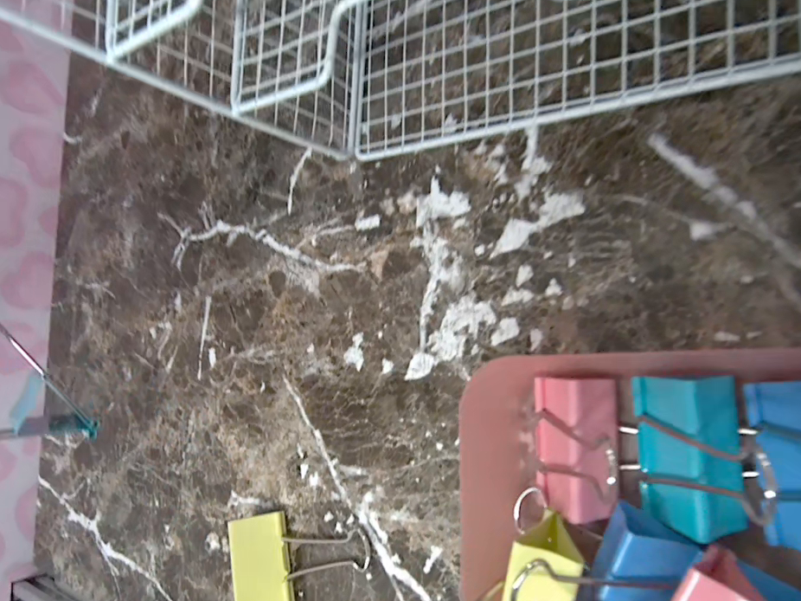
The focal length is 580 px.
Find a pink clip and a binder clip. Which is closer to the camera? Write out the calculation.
Pink clip: at (578, 416), depth ≈ 22.1 cm
Binder clip: at (260, 559), depth ≈ 34.2 cm
Compare the depths: 22.1 < 34.2
Answer: pink clip
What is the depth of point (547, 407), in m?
0.247
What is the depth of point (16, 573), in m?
0.594
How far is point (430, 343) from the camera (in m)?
0.300
